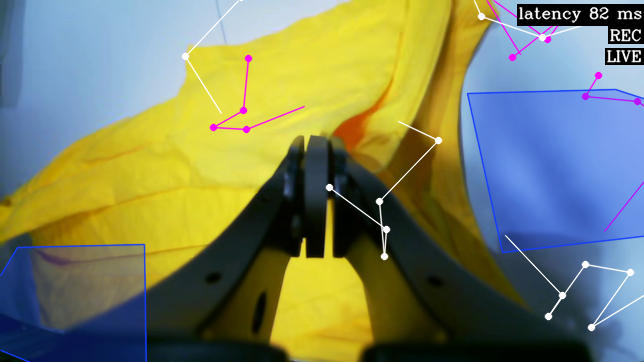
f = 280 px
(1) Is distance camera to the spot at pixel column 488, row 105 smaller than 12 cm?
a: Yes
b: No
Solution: b
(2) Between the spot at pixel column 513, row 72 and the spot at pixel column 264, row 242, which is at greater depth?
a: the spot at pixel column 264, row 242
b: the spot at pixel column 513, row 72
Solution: b
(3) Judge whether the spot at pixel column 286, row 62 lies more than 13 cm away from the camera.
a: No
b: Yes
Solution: b
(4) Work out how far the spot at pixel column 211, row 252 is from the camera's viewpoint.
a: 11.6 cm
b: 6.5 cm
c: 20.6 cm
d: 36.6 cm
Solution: b
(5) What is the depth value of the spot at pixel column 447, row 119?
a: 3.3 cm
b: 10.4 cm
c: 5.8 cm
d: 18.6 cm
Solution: d
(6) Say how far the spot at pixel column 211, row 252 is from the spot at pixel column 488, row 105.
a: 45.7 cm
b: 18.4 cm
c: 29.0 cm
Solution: b
